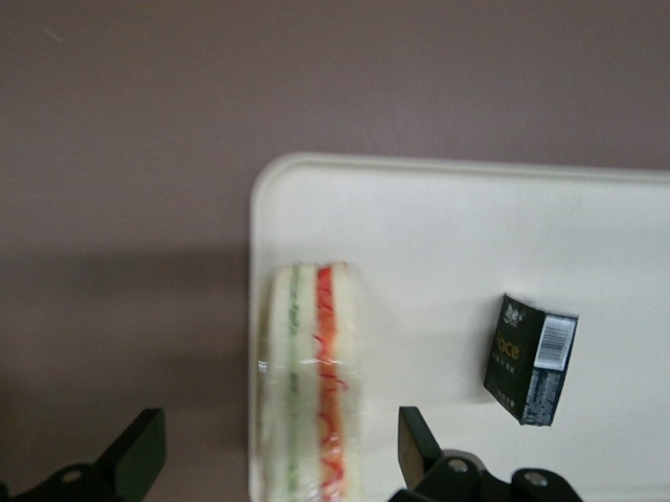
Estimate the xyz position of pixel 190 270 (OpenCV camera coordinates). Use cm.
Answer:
(-10.2, 1.0, 28.0)

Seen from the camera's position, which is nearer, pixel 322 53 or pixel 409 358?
pixel 322 53

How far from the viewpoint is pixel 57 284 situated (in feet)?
0.896

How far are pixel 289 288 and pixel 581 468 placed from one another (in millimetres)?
279

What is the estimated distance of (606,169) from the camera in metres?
0.301

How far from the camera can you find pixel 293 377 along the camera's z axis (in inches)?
8.94

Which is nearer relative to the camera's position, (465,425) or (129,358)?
(129,358)

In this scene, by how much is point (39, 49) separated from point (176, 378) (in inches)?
9.16

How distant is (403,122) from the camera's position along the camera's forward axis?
0.929ft

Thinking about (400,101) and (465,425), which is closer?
(400,101)

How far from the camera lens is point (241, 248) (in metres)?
0.282

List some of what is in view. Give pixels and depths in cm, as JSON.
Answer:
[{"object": "flat cream tray", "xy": [439, 220], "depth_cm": 29.2}, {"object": "small dark box", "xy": [530, 359], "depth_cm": 26.1}, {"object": "sandwich", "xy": [310, 383], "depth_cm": 22.6}]

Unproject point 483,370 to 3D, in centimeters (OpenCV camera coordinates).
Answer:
(11.1, 8.7, 30.8)

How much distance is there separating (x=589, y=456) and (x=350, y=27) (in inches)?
14.76

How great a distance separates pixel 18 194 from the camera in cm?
26.5

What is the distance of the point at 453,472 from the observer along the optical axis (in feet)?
0.336

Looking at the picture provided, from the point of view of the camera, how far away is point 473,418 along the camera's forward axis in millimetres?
311

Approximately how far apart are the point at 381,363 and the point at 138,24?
0.929ft
